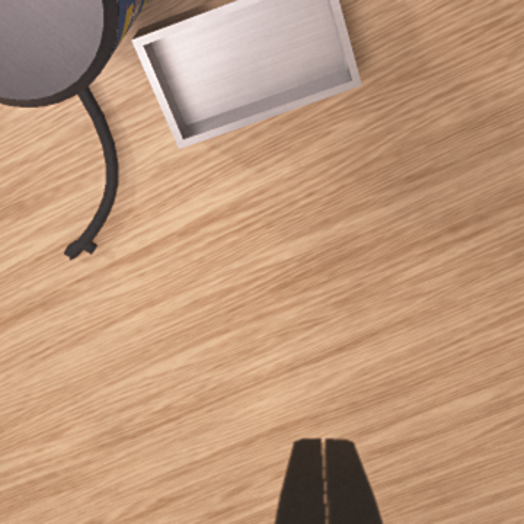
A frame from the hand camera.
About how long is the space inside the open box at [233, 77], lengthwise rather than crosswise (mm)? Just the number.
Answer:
86
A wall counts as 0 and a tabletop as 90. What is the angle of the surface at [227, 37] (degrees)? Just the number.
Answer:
90
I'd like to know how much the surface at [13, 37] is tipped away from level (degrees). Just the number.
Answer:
0
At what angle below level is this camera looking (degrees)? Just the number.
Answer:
59
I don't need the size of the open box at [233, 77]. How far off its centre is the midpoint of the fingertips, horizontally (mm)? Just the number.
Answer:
18
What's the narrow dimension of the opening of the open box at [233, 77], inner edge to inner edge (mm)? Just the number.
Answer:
48
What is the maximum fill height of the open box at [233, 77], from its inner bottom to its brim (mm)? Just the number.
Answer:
21
